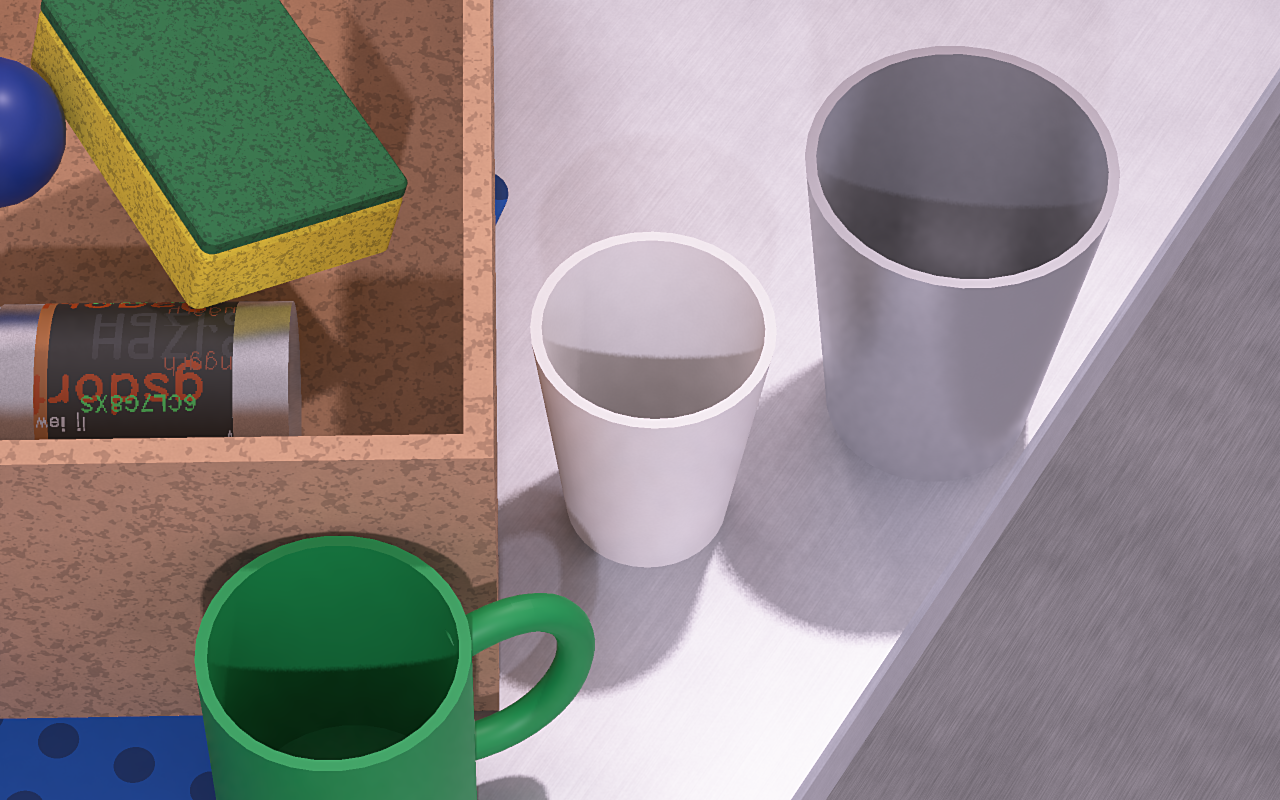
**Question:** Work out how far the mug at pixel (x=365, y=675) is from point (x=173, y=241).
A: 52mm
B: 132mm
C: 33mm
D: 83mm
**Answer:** B

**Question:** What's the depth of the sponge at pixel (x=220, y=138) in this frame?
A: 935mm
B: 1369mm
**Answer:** A

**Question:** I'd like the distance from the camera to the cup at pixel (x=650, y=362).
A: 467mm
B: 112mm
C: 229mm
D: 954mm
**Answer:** D

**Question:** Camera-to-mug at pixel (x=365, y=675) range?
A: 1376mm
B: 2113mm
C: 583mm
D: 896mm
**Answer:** D

